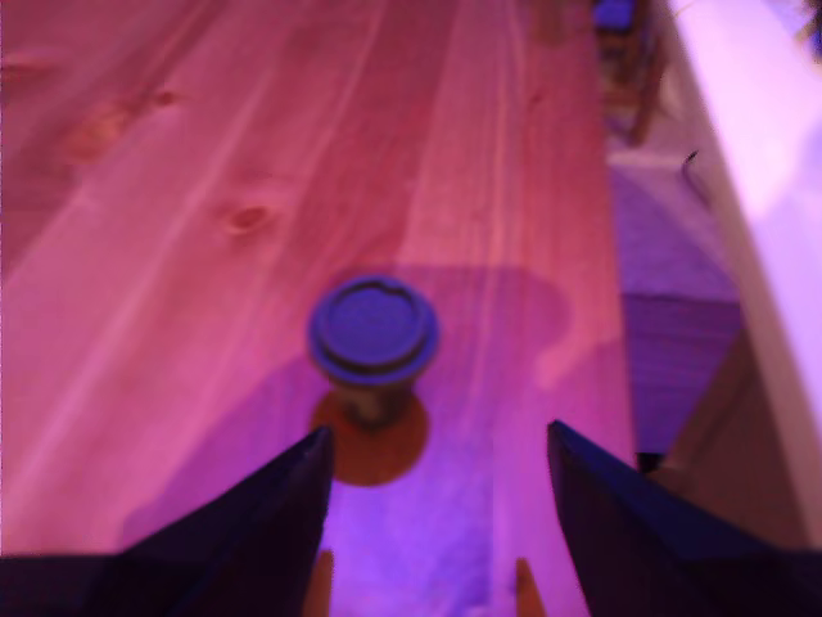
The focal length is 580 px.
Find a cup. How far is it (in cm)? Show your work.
Position in the image: (373, 328)
Edge pixels: (312, 313), (419, 374)
Size in pixels = sqrt((419 - 312)^2 + (374 - 313)^2) = 123 px
True size ≈ 3.4 cm
Distance = focal length * true size / size in pixels = 580 * 3.4 / 123 = 16.0 cm
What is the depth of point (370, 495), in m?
0.17
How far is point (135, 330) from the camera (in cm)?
20.1
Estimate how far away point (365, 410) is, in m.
0.17
